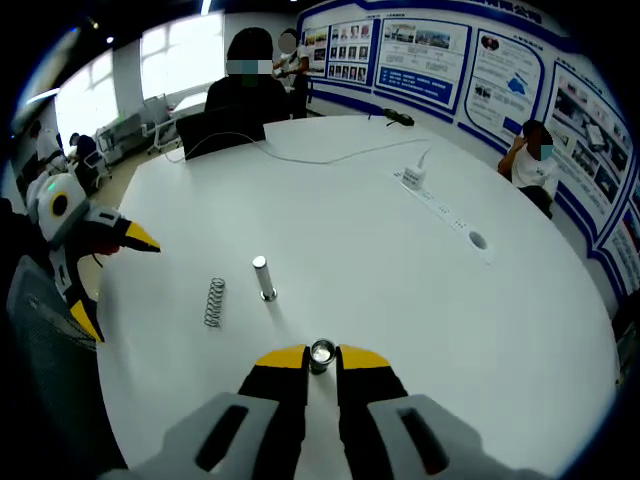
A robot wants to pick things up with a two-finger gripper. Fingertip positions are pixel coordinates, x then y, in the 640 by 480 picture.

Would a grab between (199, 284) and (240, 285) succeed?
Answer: Yes

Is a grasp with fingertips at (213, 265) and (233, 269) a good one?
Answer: No

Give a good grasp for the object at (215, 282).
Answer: [[199, 298], [221, 302]]

